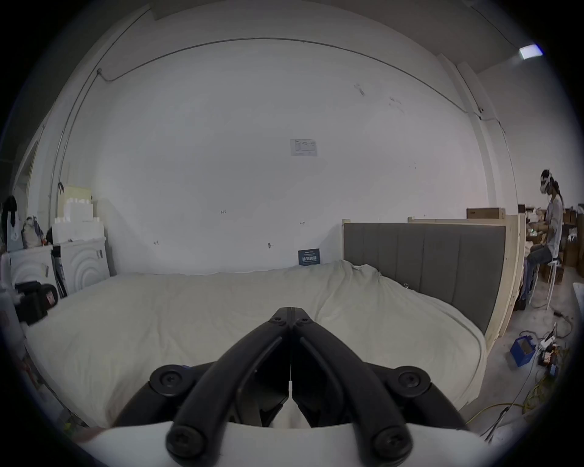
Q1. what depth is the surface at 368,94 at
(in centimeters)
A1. around 140.3 cm

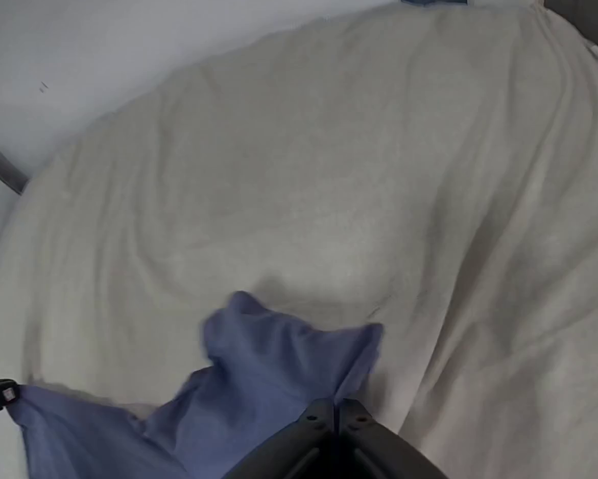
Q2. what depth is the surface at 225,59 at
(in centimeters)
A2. around 59.9 cm

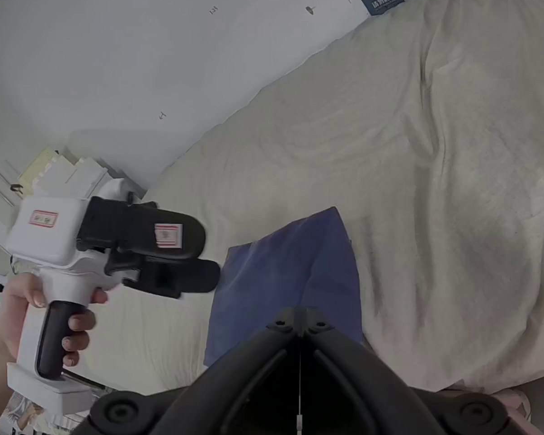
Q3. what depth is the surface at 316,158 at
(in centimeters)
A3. around 43.2 cm

